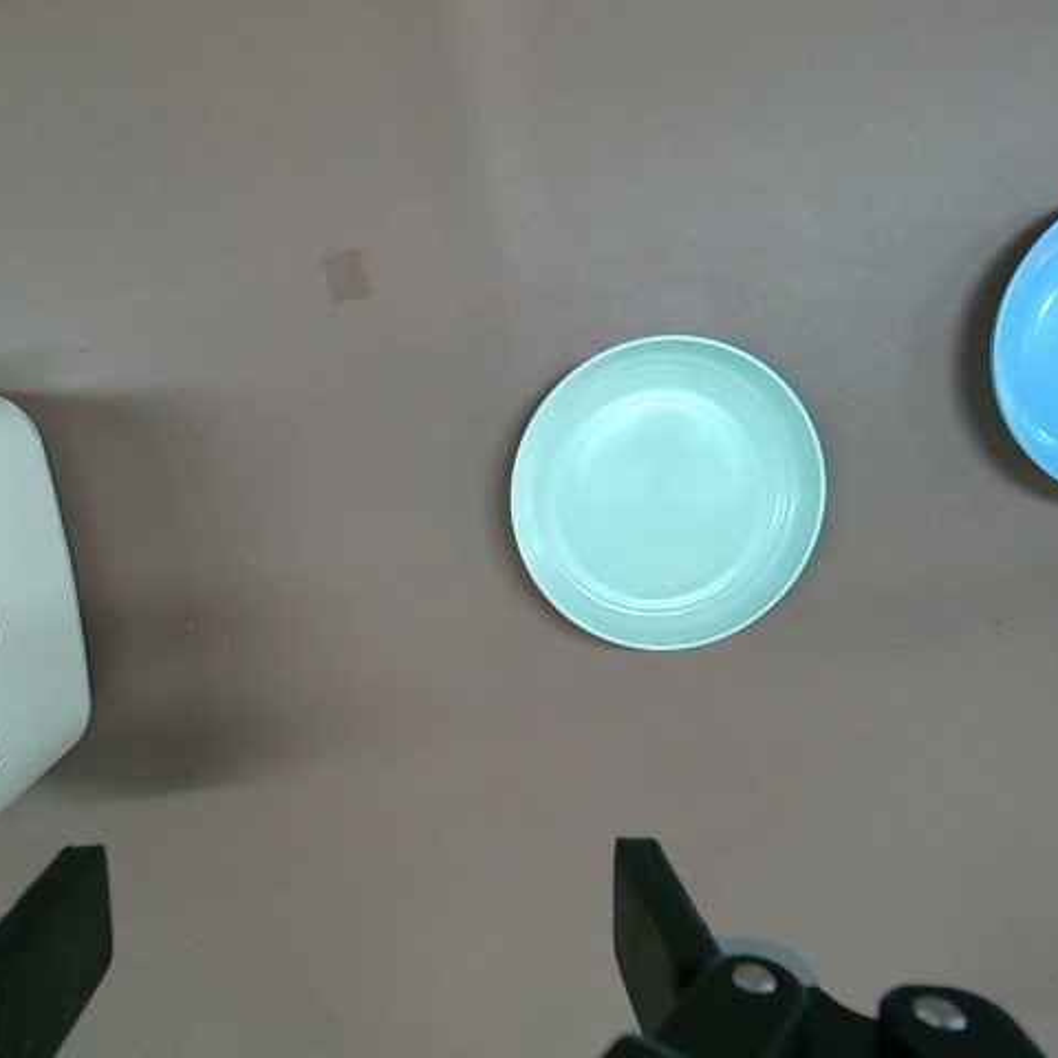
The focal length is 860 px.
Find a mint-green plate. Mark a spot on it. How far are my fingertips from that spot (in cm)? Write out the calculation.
Where the fingertips would meet: pixel (367, 861), depth ≈ 16.4 cm
Mint-green plate: pixel (671, 463), depth ≈ 54.9 cm
Forward = object depth - fingertip depth = 54.9 - 16.4 = 38.5 cm
Right of the fingertips ≈ 17.1 cm
Down from the fingertips ≈ -11.0 cm
Straight-line distance = √(forward² + right² + down²) = √(38.5² + 17.1² + (-11.0)²) = 43.5 cm
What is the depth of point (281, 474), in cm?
56.0
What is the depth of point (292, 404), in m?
0.554
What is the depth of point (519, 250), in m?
0.539
